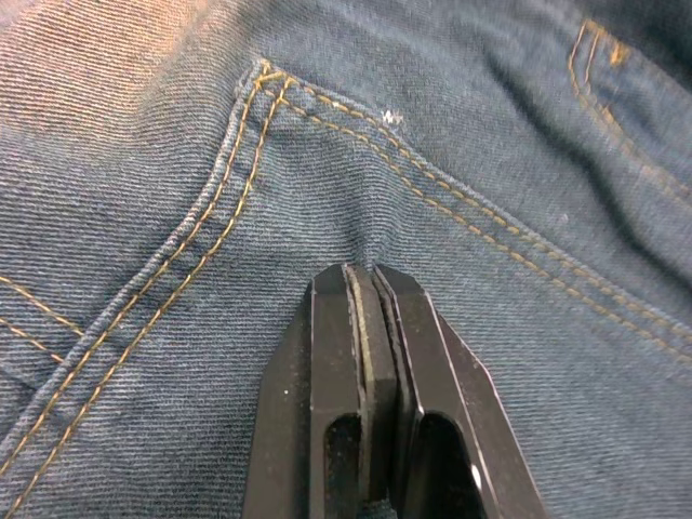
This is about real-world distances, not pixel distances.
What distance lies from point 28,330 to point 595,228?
137 mm

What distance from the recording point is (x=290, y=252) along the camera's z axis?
9.9 centimetres

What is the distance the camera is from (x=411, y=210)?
0.108 m

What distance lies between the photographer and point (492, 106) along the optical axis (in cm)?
12.1

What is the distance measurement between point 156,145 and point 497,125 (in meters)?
0.090

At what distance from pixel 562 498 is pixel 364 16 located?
0.131 meters

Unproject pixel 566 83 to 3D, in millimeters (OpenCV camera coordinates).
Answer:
(65, -52, 125)

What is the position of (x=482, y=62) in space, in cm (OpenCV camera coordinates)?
(4.1, -5.9, 12.6)

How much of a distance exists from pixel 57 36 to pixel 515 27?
126 mm

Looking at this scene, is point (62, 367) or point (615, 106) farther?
point (615, 106)

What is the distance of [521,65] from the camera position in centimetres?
12.6

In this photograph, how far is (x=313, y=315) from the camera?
0.070m

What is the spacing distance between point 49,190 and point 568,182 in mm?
128

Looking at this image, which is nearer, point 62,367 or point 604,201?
point 62,367

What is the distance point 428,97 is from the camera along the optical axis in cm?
11.6

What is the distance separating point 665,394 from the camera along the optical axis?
107mm

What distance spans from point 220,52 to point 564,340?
0.375ft

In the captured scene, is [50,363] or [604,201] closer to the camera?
[50,363]

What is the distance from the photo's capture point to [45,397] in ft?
0.253

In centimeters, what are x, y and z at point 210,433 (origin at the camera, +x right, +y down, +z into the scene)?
(-2.7, 3.4, 8.4)

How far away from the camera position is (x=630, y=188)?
0.118 m
